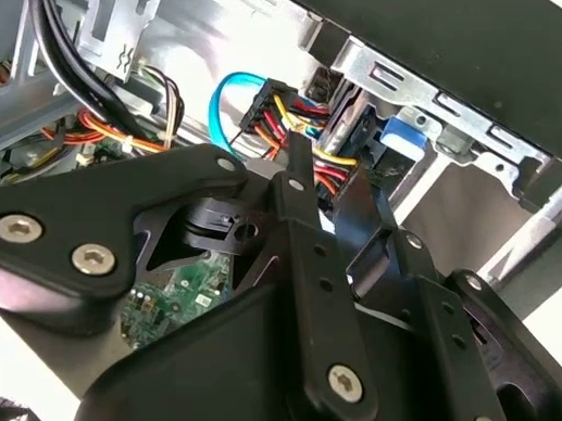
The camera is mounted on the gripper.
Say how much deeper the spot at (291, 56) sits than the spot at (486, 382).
Approx. 224 mm.
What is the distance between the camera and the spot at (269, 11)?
Approx. 133 mm.
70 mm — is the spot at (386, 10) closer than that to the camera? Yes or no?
No.
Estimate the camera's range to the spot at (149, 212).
Approx. 87 mm.
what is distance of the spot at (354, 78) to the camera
Approx. 141 mm.
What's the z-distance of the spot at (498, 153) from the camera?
Approx. 157 mm.
